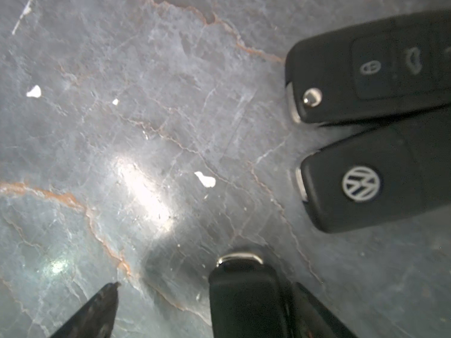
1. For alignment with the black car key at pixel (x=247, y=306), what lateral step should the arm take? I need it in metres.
0.018 metres right
